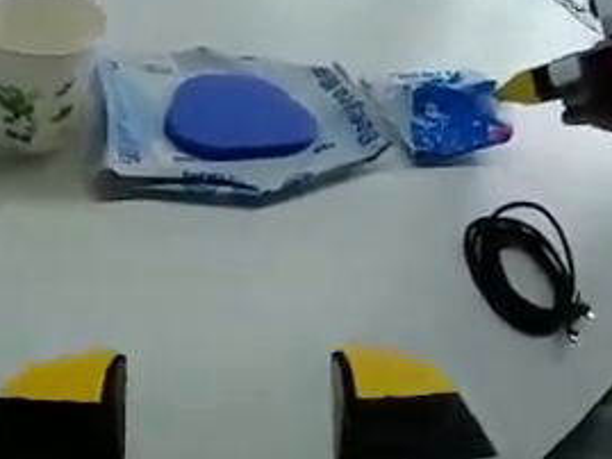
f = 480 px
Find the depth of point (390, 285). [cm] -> 29.8 centimeters
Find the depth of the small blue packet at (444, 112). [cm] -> 39.7 centimeters
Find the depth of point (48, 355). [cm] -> 19.1 centimeters
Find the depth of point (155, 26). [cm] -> 36.2 centimeters
